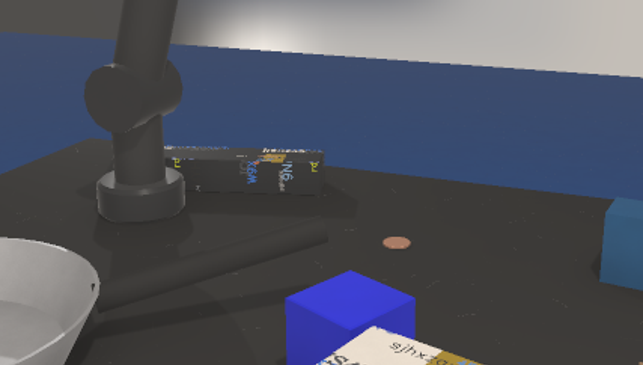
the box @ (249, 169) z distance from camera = 915 millimeters
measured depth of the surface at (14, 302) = 681 millimeters
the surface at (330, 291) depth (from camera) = 564 millimeters
